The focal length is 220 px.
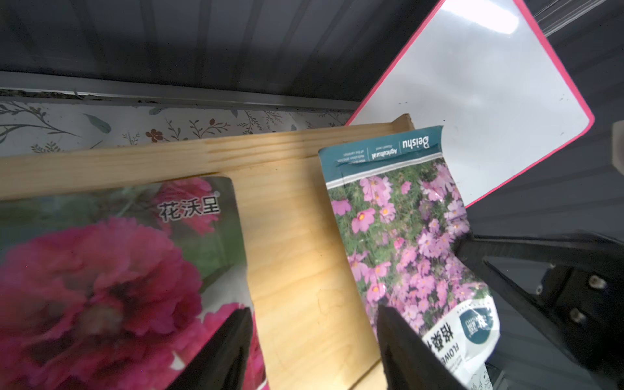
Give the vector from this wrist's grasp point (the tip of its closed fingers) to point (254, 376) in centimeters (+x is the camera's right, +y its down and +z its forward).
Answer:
(-2.8, 3.4, 1.3)

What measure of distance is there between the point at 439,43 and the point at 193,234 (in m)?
0.340

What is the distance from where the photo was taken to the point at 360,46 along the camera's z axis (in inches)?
14.78

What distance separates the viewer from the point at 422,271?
0.515 feet

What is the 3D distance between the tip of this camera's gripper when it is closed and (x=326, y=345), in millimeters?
57

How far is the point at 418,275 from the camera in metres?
0.156

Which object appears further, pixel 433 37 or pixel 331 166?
pixel 433 37

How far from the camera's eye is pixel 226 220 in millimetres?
119

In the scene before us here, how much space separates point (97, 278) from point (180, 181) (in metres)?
0.049

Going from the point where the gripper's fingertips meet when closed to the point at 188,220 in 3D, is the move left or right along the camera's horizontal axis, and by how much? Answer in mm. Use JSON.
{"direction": "left", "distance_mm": 61}

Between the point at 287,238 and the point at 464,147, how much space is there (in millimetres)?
384

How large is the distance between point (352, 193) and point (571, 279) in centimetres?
15.3

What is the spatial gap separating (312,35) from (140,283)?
1.178ft

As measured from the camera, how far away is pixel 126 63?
29.3 cm

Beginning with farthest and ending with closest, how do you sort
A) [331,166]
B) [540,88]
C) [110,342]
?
[540,88] > [331,166] > [110,342]

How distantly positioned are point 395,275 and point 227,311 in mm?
107

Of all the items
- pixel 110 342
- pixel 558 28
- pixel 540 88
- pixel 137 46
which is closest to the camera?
pixel 110 342

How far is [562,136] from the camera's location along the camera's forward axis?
1.195 feet

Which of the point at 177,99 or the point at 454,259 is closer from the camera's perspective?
the point at 454,259

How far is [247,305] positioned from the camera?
0.115 m

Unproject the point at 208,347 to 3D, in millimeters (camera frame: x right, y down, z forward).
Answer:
(-33, 46, 70)

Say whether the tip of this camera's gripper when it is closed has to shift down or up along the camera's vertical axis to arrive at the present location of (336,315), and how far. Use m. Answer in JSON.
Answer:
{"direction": "down", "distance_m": 0.024}

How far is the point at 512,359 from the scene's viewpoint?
1.847 feet

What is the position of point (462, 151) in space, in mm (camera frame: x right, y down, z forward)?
(265, -71, 385)

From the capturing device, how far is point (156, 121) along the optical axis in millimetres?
305

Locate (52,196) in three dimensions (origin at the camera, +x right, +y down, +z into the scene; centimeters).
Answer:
(-10.7, 0.1, 9.0)

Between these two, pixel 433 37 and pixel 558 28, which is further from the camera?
pixel 558 28
